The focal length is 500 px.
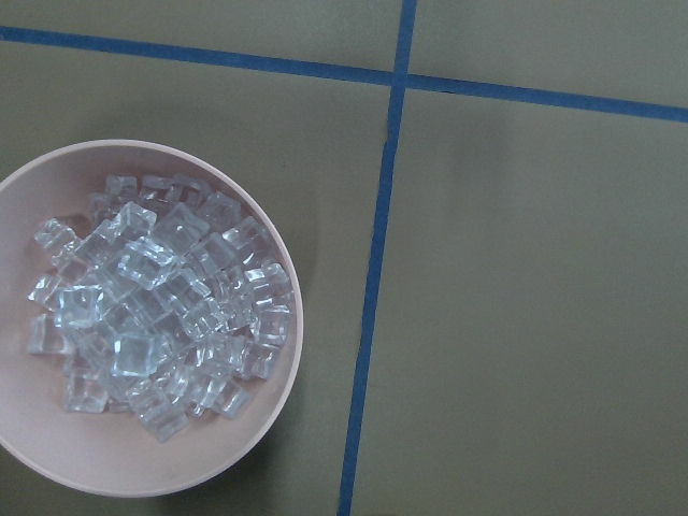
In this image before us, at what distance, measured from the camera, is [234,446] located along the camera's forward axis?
296 mm

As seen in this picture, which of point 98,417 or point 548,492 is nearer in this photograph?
point 98,417

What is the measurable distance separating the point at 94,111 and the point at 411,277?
0.864ft

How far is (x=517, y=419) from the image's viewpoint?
38.0 centimetres

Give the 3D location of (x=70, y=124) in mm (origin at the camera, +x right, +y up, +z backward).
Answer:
(-202, 97, -364)

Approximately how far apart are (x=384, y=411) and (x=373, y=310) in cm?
7.9

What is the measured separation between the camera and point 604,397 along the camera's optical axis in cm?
37.9

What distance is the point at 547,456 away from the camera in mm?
382

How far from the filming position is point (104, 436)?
32.9cm

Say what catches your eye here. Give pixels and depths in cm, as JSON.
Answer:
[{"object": "ice", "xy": [162, 312], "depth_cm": 31.7}]

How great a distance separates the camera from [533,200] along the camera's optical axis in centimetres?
36.7

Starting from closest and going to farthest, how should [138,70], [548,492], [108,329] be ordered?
[108,329] → [138,70] → [548,492]

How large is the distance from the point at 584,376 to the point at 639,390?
4.4 centimetres

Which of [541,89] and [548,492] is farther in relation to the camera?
[548,492]

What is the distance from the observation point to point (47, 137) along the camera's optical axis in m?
0.36

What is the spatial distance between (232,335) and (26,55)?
0.842ft

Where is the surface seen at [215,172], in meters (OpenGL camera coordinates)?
(-0.071, 0.046, -0.274)

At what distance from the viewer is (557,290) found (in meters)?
0.37
